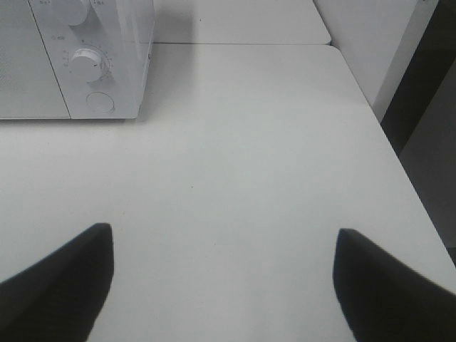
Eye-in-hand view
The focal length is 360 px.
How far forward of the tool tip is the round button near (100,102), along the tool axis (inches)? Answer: 15.2 in forward.
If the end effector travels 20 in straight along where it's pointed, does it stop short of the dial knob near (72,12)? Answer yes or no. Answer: no
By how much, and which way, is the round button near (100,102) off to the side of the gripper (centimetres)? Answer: Maybe 16.6 cm to the left.
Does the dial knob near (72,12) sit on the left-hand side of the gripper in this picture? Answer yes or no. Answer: yes
